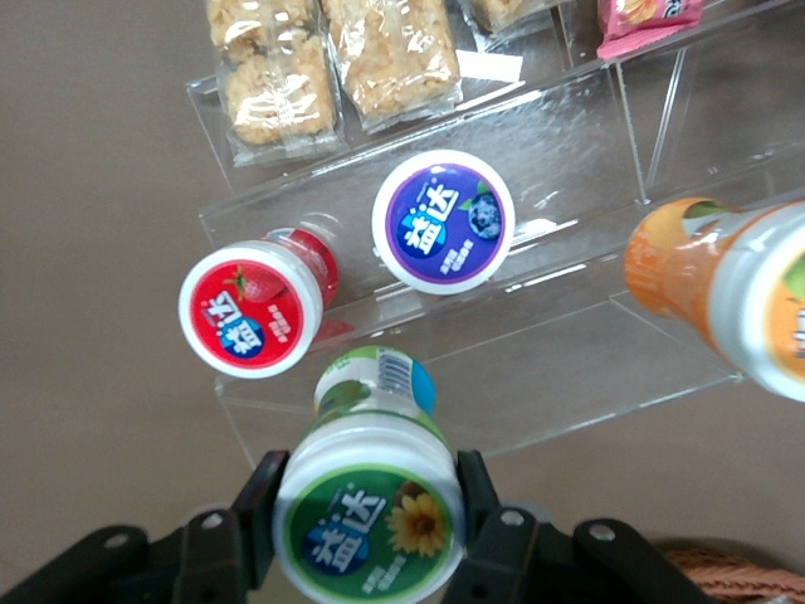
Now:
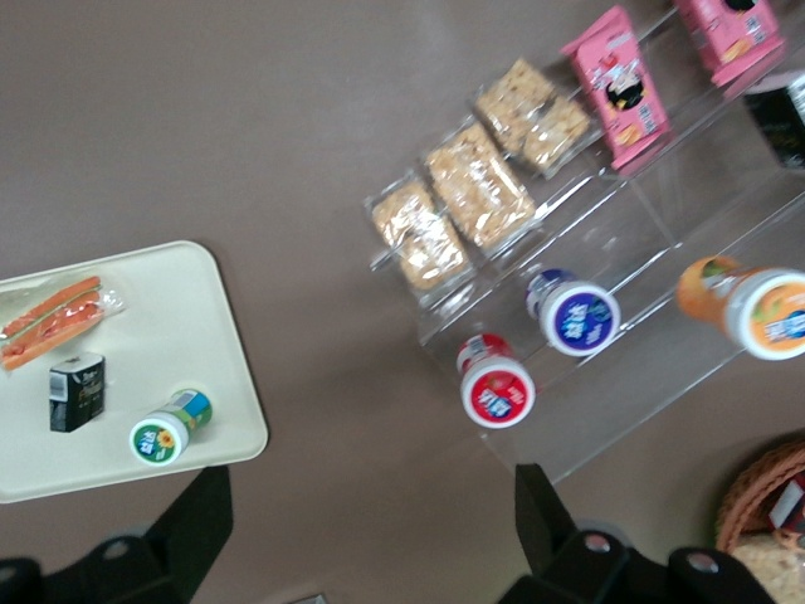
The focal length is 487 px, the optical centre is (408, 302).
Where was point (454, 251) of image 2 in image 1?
[312, 99]
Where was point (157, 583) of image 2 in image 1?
on the gripper
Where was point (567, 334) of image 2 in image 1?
[410, 237]
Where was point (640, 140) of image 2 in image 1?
[652, 23]
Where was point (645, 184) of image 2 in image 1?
[629, 127]
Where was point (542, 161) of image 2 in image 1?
[495, 3]
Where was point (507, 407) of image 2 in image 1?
[256, 340]
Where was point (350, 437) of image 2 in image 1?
[95, 349]
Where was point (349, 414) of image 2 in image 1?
[102, 314]
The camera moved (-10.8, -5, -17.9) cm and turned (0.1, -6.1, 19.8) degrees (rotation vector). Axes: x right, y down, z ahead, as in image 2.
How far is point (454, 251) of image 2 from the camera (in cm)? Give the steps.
Same point in image 1: (312, 99)
Lens distortion: small
Corrected for the turn = (312, 99) rotated by (-0.1, 6.1, -19.8) degrees = (303, 139)
Shift in x = 303 - 454 = -151 px
Pixels from centre = 303 - 408 = -105 px
Depth = (focal length * move right - pixels from centre * move ahead) / shift = (487 * (-10.8) - (-105) * (-17.9)) / (-151) = (-5259.6 - 1879.5) / (-151) = -7139.1 / (-151) = 47.3 cm
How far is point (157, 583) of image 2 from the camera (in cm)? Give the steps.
Same point in image 1: it moves with the camera, so can't triangulate
Depth: about 8.1 cm
